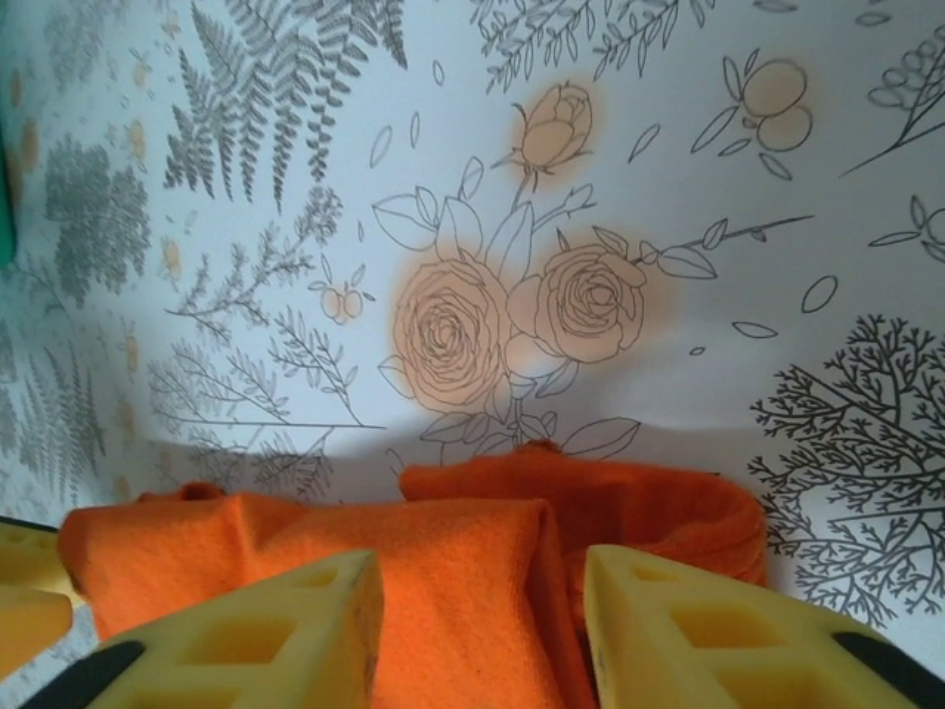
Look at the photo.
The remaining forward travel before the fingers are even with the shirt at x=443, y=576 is 0.020 m.
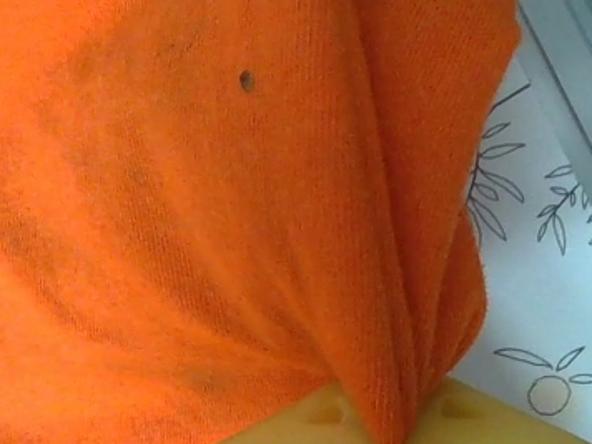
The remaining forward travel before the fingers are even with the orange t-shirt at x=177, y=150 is 0.033 m.
